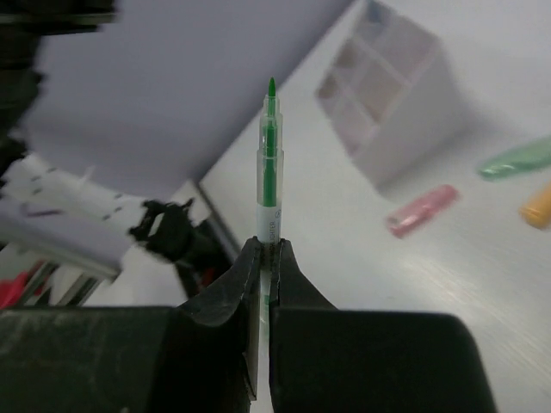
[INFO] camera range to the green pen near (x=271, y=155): 12.5 cm
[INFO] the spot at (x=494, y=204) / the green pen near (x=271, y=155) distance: 31.5 cm
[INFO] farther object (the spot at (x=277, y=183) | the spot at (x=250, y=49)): The spot at (x=250, y=49)
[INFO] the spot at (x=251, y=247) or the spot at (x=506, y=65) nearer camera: The spot at (x=251, y=247)
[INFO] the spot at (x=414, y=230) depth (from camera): 38.9 cm
